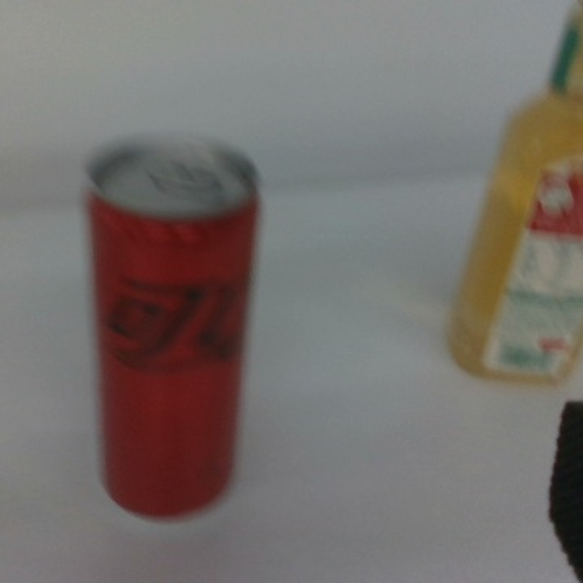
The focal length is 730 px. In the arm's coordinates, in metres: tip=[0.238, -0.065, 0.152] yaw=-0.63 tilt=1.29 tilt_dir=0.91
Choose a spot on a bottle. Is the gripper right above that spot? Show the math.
Bottle: at (578, 162)
Where the gripper would land: below the picture
Offset right in the picture: about 0.142 m
Offset up in the picture: about 0.195 m
Picture right, in the arm's axes = (cos(yaw), sin(yaw)) = (cos(-0.63), sin(-0.63)) = (0.808, -0.589)
Picture up, in the arm's axes = (-sin(yaw), cos(yaw)) = (0.589, 0.808)
Move = offset right * picture right + offset up * picture up = 0.142 * (0.808, -0.589) + 0.195 * (0.589, 0.808) = (0.230, 0.074) m
Target = tip + move = (0.238, -0.065) + (0.230, 0.074) = (0.468, 0.009) m
Length of the move = sqrt(0.230^2 + 0.074^2) = 0.242 m
Lined up (within 0.02 m)? 0.242 >= 0.02, so no
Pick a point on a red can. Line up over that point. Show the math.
Red can: at (172, 201)
Where the gripper would land: below the picture
Offset right in the picture: about -0.020 m
Offset up in the picture: about 0.109 m
Picture right, in the arm's axes = (cos(yaw), sin(yaw)) = (cos(-0.63), sin(-0.63)) = (0.808, -0.589)
Picture up, in the arm's axes = (-sin(yaw), cos(yaw)) = (0.589, 0.808)
Move = offset right * picture right + offset up * picture up = -0.020 * (0.808, -0.589) + 0.109 * (0.589, 0.808) = (0.048, 0.100) m
Target = tip + move = (0.238, -0.065) + (0.048, 0.100) = (0.286, 0.035) m
Length of the move = sqrt(0.048^2 + 0.100^2) = 0.111 m
Lined up already (within 0.02 m)? 0.111 >= 0.02, so no
